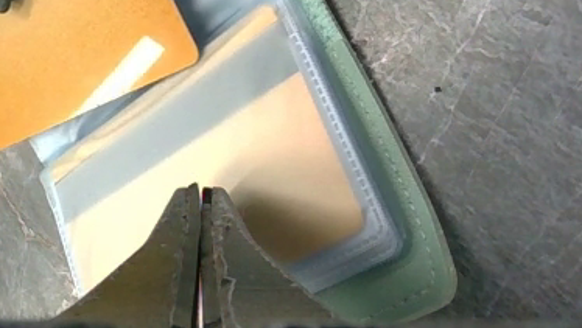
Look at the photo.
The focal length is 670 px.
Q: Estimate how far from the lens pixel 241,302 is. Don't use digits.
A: Eighty-four millimetres
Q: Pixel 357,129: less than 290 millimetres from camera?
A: Yes
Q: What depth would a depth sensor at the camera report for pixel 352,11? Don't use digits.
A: One hundred forty-six millimetres
